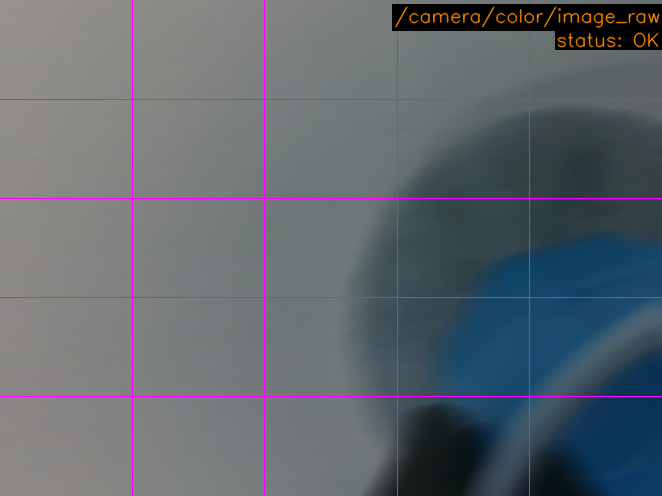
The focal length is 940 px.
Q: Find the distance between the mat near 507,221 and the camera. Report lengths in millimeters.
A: around 198 millimeters
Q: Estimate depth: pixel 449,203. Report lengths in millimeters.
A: around 199 millimeters
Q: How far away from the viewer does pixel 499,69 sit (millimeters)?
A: around 197 millimeters
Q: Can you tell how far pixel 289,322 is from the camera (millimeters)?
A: around 204 millimeters
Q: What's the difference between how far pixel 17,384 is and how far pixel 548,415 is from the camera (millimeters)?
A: around 31 millimeters
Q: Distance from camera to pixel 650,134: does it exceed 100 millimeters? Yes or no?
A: yes
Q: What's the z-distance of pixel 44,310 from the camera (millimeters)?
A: around 206 millimeters
